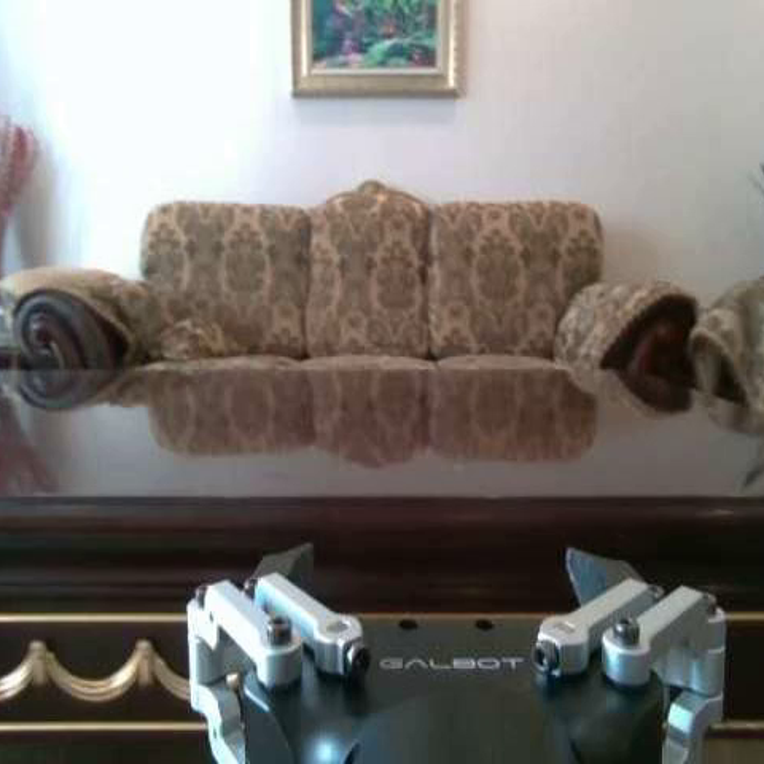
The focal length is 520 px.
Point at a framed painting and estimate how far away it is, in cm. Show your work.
Position in the image: (355, 46)
Opposite edges: (293, 48), (459, 48)
Size in pixels = 459 - 293 = 166 px
Actual size ≈ 79.9 cm
Depth = focal length * actual size / size in pixels = 520 * 79.9 / 166 = 250.3 cm
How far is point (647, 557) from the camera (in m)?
0.52
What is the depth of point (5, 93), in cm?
256.0
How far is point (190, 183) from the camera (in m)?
2.58
